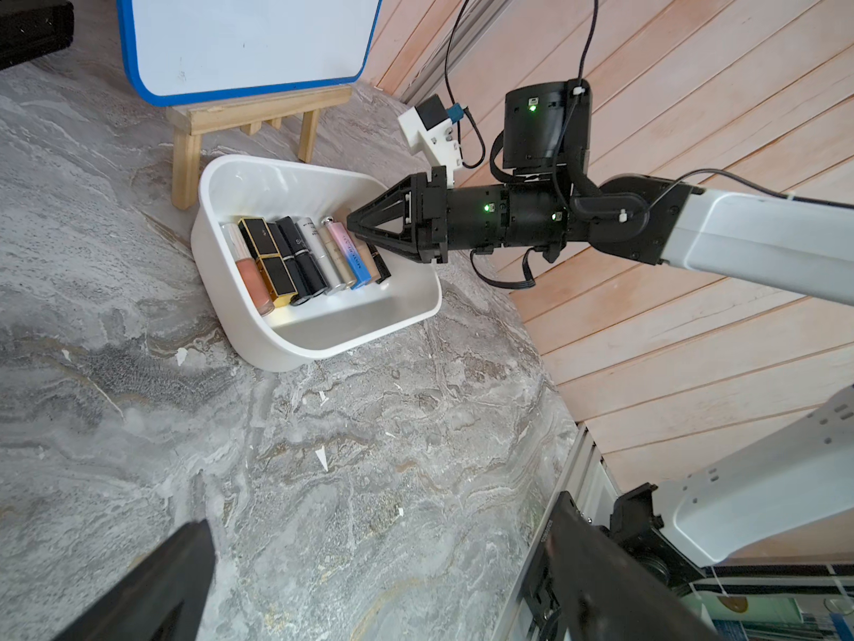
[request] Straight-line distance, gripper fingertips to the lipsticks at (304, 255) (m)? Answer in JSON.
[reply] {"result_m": 0.272}
